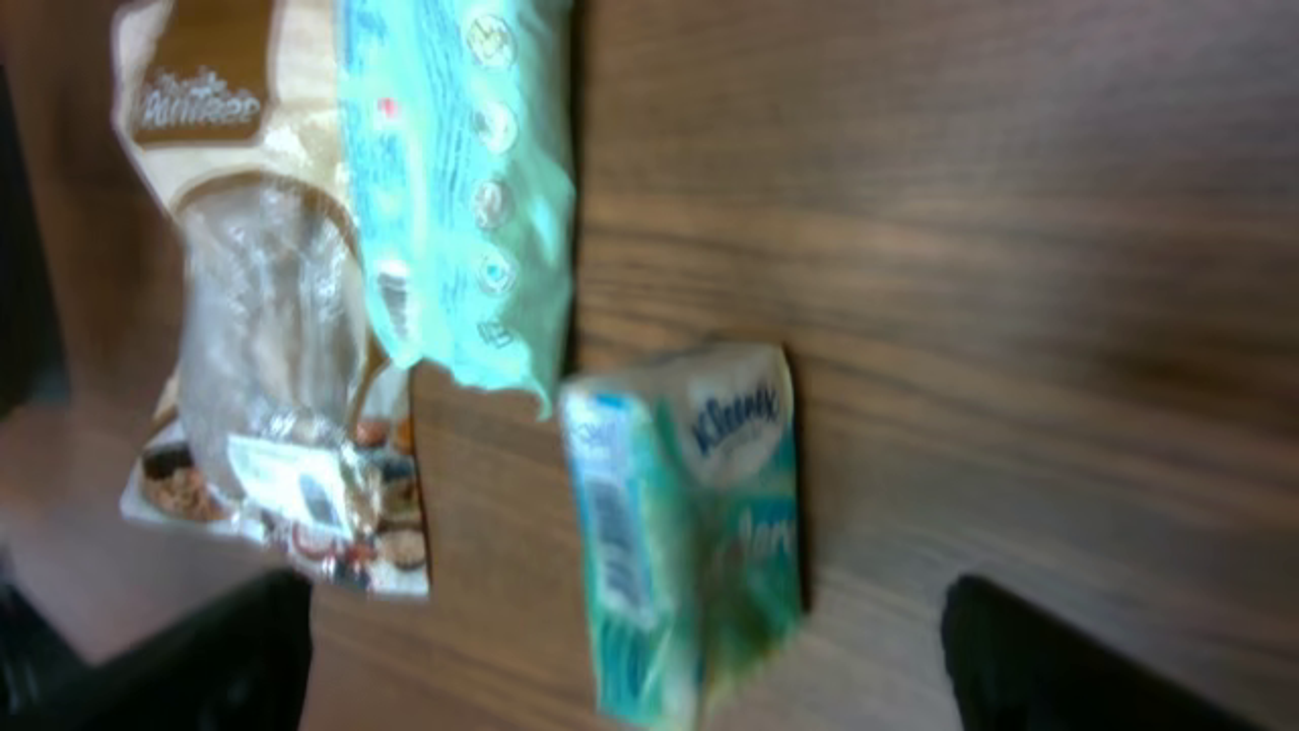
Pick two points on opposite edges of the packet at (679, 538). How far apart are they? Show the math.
Actual span ≈ 5.0 cm
Endpoints: (582, 551), (796, 524)
Span in the image = √((796 - 582)² + (551 - 524)²) = 216 px
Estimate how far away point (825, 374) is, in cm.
15.1
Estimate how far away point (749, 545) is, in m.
0.14
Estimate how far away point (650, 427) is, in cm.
11.7
